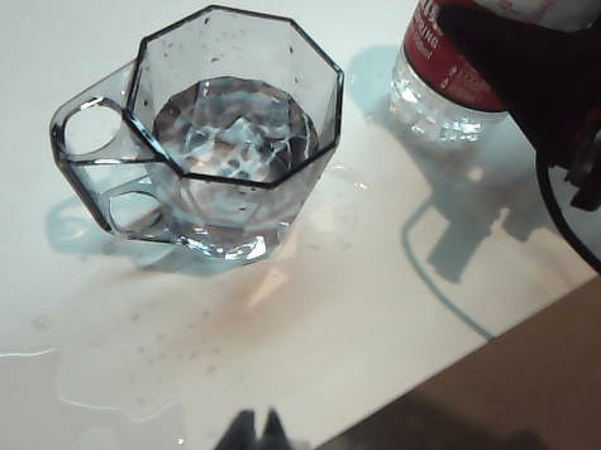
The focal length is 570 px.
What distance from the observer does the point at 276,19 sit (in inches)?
8.69

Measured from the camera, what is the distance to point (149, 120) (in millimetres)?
220

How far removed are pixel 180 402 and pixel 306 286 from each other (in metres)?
0.080

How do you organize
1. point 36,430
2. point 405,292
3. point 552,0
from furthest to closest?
point 405,292, point 36,430, point 552,0

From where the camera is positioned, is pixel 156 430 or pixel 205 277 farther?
pixel 205 277

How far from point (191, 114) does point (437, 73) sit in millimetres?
121

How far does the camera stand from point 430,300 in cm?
29.6

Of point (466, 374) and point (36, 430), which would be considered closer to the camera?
point (36, 430)

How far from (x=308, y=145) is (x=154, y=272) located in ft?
0.333

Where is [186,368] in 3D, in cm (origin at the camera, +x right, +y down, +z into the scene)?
(-5.2, 6.6, 26.8)

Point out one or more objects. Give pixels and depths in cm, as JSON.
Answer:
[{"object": "spill", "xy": [51, 384], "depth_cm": 25.8}]

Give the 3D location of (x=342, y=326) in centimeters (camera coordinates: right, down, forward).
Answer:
(2.1, 5.0, 28.4)

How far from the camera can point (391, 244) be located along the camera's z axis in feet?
1.002

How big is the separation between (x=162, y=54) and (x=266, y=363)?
0.478 feet

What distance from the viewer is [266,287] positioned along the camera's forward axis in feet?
0.943

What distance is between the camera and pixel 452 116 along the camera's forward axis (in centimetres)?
30.2

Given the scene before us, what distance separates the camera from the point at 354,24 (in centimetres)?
36.2

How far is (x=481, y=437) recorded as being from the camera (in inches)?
10.68
